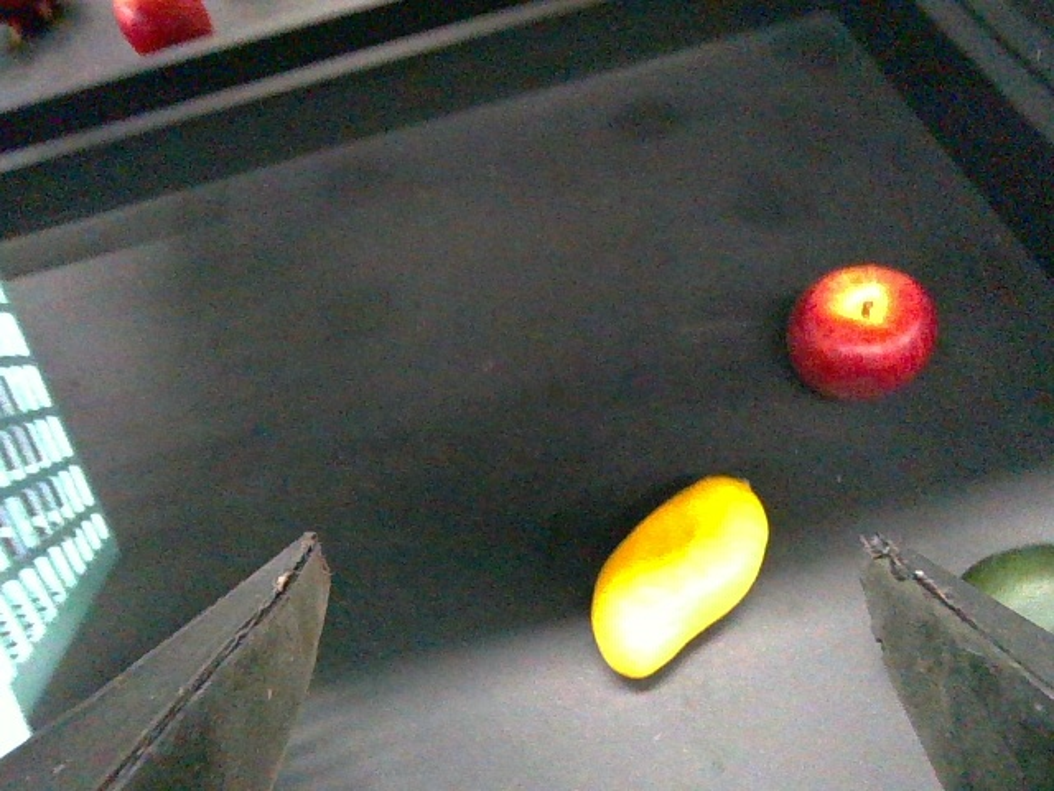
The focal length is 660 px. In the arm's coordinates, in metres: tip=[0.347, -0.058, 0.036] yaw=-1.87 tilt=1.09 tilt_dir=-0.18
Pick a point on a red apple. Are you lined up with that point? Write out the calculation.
Red apple: pixel (860, 328)
Where the gripper would land if lowered vertically: (650, 736)
Offset right in the image: about 0.140 m
Offset up in the image: about 0.205 m
Image right, in the arm's axes = (cos(yaw), sin(yaw)) = (cos(-1.87), sin(-1.87)) = (-0.295, -0.956)
Image up, in the arm's axes = (-sin(yaw), cos(yaw)) = (0.956, -0.295)
Move = offset right * image right + offset up * image up = 0.140 * (-0.295, -0.956) + 0.205 * (0.956, -0.295) = (0.155, -0.194) m
Target = tip + move = (0.347, -0.058) + (0.155, -0.194) = (0.502, -0.252) m
Distance to move = sqrt(0.155^2 + (-0.194)^2) = 0.248 m
Lined up (within 0.02 m)? 0.248 >= 0.02, so no
